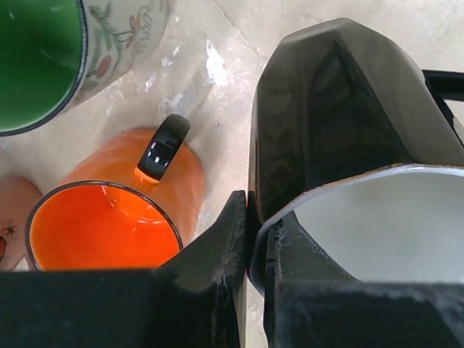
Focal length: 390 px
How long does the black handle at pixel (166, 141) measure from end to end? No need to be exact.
I'd guess 4cm.
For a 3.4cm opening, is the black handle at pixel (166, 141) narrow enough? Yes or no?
yes
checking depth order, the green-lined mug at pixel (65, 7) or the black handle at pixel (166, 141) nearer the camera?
It looks like the black handle is nearer.
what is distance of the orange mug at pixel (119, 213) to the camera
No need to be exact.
Its depth is about 29cm.
